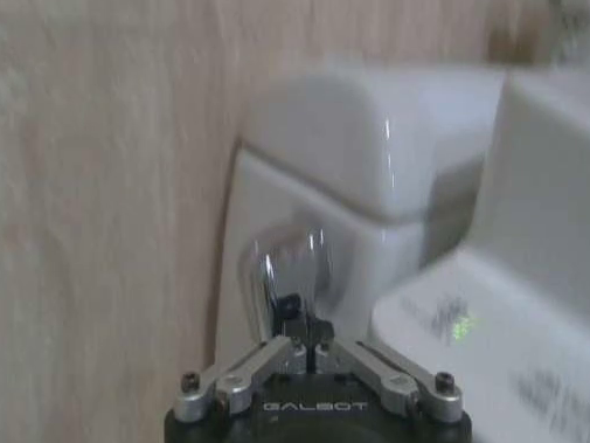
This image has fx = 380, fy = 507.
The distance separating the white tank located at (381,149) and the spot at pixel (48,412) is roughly 28 centimetres.
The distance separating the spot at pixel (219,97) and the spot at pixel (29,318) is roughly 19 centimetres.
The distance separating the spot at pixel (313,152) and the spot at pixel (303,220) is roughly 4 centimetres.
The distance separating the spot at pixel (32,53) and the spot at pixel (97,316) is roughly 15 centimetres.
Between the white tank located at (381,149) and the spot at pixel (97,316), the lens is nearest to the white tank located at (381,149).
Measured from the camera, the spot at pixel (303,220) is 27 centimetres away.
